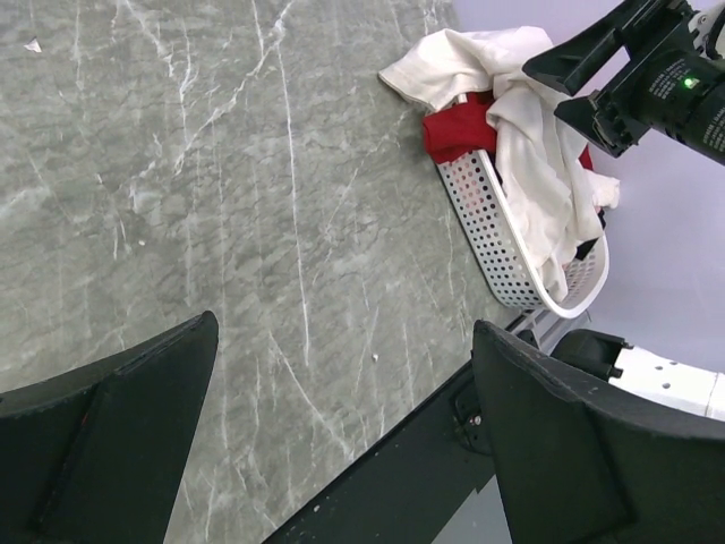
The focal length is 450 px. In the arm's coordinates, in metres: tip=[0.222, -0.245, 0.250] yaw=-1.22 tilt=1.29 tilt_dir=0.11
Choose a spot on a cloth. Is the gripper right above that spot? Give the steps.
Cloth: at (549, 189)
Spot straight below the gripper: (152, 375)
Offset right in the picture ≈ 0.368 m
Offset up in the picture ≈ 0.229 m
Picture right, in the arm's axes = (cos(yaw), sin(yaw)) = (cos(-1.22), sin(-1.22)) = (0.344, -0.939)
Picture up, in the arm's axes = (-sin(yaw), cos(yaw)) = (0.939, 0.344)
Move = offset right * picture right + offset up * picture up = 0.368 * (0.344, -0.939) + 0.229 * (0.939, 0.344) = (0.342, -0.267) m
Goal = tip + move = (0.222, -0.245) + (0.342, -0.267) = (0.564, -0.512) m
Distance to move = sqrt(0.342^2 + (-0.267)^2) = 0.434 m
Lined up (within 0.02 m)? 0.434 >= 0.02, so no
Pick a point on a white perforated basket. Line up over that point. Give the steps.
White perforated basket: at (471, 184)
Spot straight below the gripper: (152, 375)
Offset right in the picture ≈ 0.312 m
Offset up in the picture ≈ 0.246 m
Picture right, in the arm's axes = (cos(yaw), sin(yaw)) = (cos(-1.22), sin(-1.22)) = (0.344, -0.939)
Picture up, in the arm's axes = (-sin(yaw), cos(yaw)) = (0.939, 0.344)
Move = offset right * picture right + offset up * picture up = 0.312 * (0.344, -0.939) + 0.246 * (0.939, 0.344) = (0.338, -0.208) m
Goal = tip + move = (0.222, -0.245) + (0.338, -0.208) = (0.560, -0.453) m
Distance to move = sqrt(0.338^2 + (-0.208)^2) = 0.397 m
Lined up before the move (within 0.02 m)? 0.397 >= 0.02, so no
